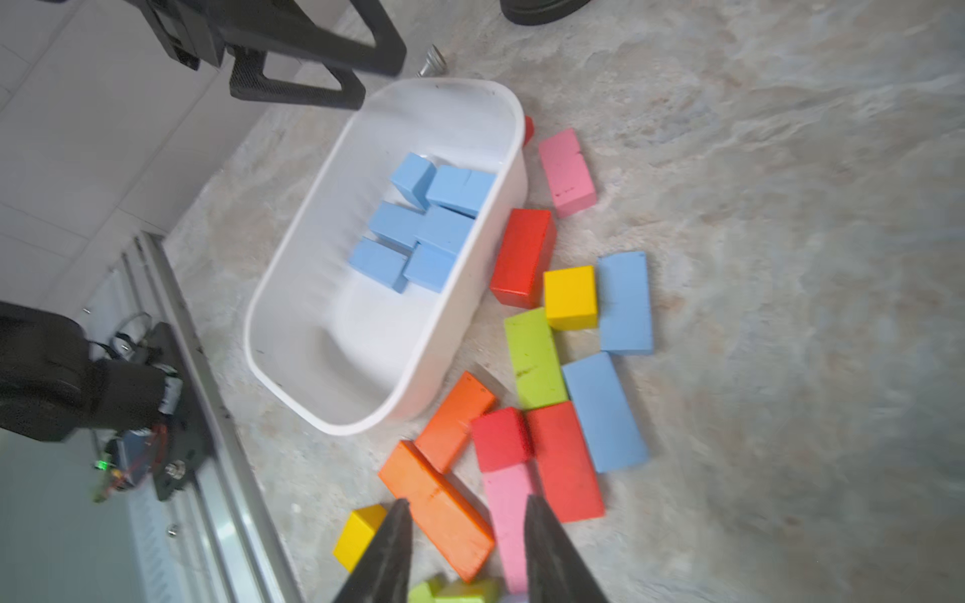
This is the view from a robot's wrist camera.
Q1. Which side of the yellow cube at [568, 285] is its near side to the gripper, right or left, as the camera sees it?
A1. left

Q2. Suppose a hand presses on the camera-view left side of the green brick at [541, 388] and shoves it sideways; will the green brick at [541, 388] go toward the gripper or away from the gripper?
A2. away from the gripper

